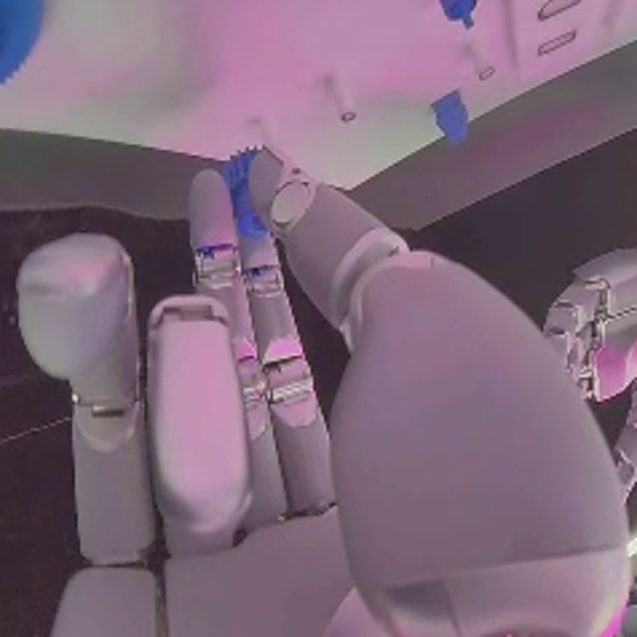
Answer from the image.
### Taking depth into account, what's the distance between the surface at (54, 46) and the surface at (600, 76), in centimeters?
roughly 36.5 centimeters

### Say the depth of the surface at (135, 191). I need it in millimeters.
roughly 196 millimeters

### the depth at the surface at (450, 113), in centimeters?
roughly 20.5 centimeters

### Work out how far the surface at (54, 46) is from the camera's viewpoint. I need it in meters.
roughly 0.085 meters

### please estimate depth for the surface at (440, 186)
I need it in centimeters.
roughly 44.4 centimeters

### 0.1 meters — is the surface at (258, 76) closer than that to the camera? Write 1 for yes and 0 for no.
0

